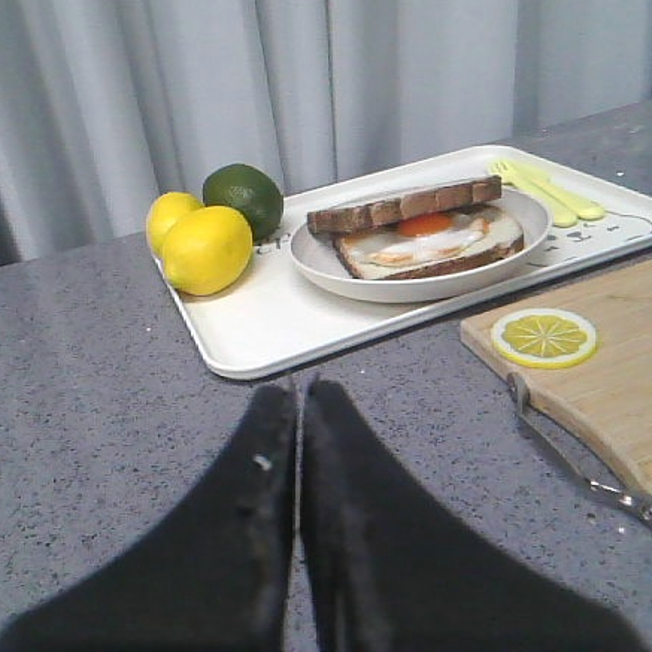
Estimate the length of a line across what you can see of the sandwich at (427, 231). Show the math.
True span ≈ 13.7 cm
Opposite edges: (334, 248), (512, 217)
Span in the image = √((512 − 334)² + (248 − 217)²) = 181 px
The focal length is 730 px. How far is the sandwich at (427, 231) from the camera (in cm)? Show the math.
Distance = focal length × true span / span in the image = 730 × 13.7 / 181 = 55.3 cm
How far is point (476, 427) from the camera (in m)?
0.39
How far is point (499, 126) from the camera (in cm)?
83.2
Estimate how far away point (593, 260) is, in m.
0.52
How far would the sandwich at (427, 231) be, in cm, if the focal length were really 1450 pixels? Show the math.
Distance = focal length × true span / span in the image = 1450 × 13.7 / 181 = 109.8 cm
